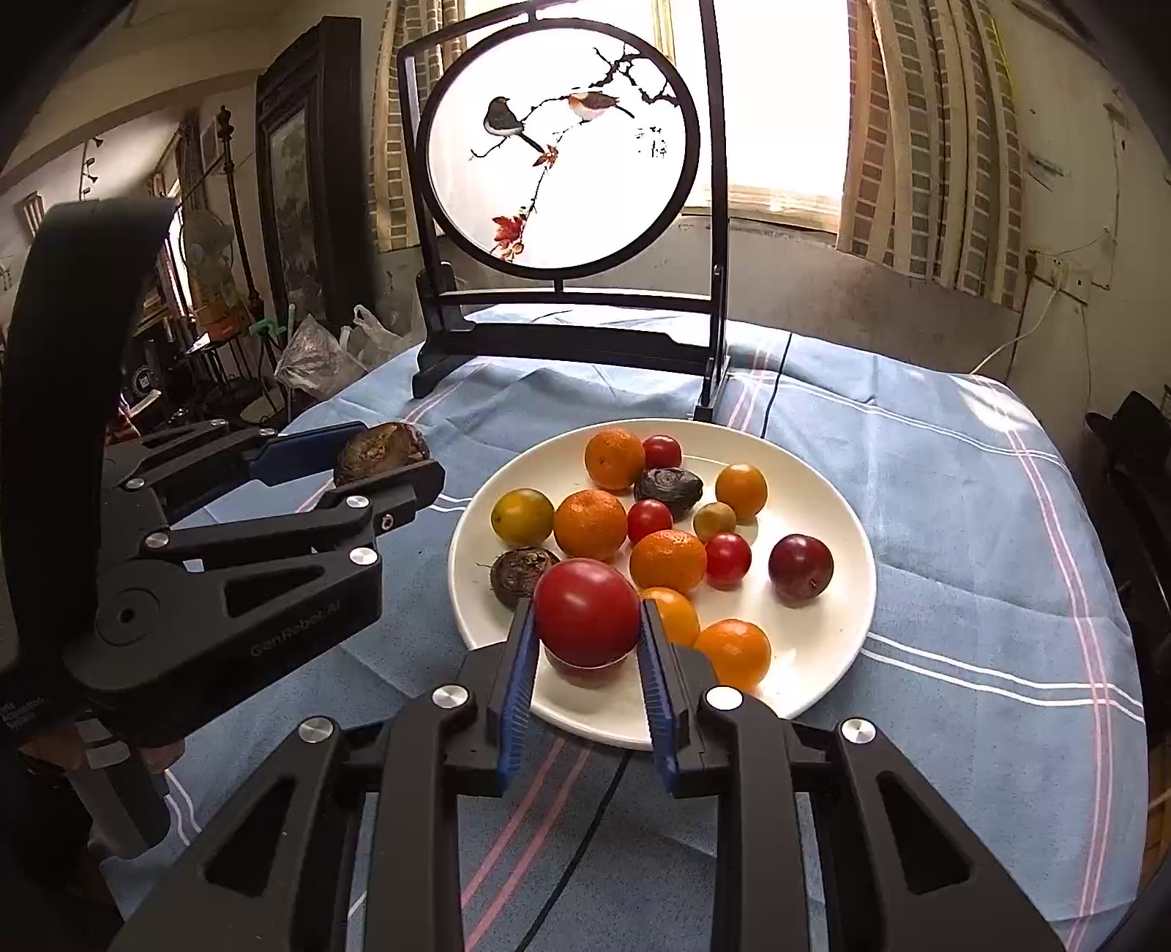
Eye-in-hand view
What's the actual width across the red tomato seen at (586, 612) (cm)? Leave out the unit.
3
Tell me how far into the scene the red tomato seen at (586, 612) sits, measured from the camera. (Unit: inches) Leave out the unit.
4
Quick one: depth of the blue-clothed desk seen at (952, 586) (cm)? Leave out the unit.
24
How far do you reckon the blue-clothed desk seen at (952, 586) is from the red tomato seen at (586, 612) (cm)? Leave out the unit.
29
